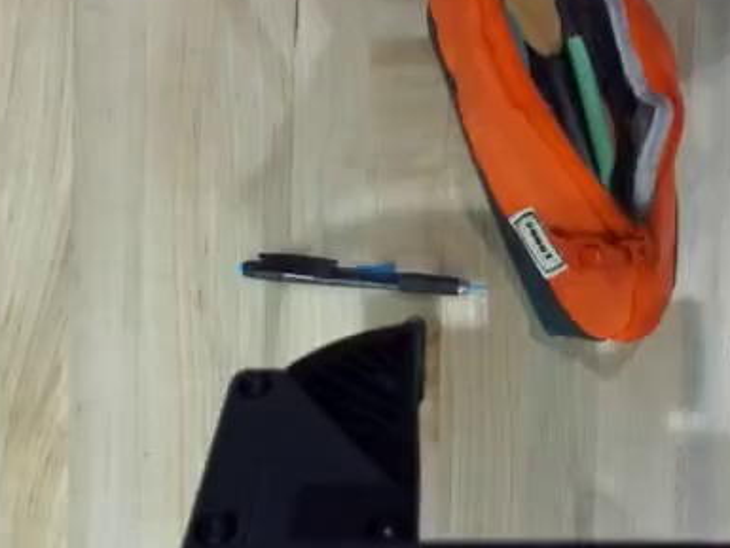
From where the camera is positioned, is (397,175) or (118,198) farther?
(118,198)

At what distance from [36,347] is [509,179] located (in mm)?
306

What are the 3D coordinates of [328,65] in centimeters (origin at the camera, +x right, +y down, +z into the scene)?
(-2.0, -12.2, 41.5)

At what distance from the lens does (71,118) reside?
1.452ft

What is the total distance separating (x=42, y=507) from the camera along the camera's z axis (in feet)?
1.45

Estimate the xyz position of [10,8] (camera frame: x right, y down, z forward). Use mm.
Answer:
(-215, -161, 450)

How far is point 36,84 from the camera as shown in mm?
447

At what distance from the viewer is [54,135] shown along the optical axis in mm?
444

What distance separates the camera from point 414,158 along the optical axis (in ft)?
1.33

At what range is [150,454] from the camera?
431 mm

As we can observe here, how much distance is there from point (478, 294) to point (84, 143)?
25.6cm

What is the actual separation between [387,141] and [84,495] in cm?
28.6

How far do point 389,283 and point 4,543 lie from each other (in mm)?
294

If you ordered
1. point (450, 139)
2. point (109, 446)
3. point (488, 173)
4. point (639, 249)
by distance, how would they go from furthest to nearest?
point (109, 446)
point (450, 139)
point (488, 173)
point (639, 249)

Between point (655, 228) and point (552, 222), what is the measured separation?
4.8 cm

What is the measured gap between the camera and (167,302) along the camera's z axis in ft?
1.41

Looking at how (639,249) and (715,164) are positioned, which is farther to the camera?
(715,164)

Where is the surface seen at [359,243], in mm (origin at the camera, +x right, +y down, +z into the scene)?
(-3, -18, 410)

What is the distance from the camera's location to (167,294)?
430mm

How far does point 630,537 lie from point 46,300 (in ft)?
1.24

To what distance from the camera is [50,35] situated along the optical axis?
0.45 metres

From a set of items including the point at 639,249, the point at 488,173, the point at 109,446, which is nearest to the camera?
the point at 639,249

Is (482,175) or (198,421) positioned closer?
(482,175)
